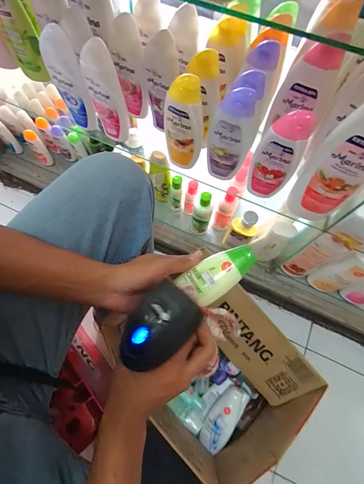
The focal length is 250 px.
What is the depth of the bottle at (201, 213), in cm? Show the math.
Opposite edges: (208, 192), (196, 234)
True size ~ 11.1 cm
Apparent size = sqrt((208 - 196)**2 + (234 - 192)**2) = 44 px
Distance = focal length * true size / apparent size = 250 * 11.1 / 44 = 63.1 cm
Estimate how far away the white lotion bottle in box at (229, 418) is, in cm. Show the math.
Opposite edges: (245, 381), (208, 451)
True size ~ 15.8 cm
Apparent size = sqrt((245 - 208)**2 + (451 - 381)**2) = 79 px
Distance = focal length * true size / apparent size = 250 * 15.8 / 79 = 50.0 cm
